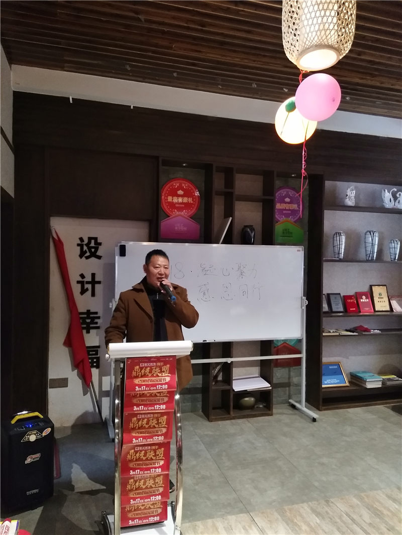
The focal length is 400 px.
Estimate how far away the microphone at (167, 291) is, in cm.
264.5
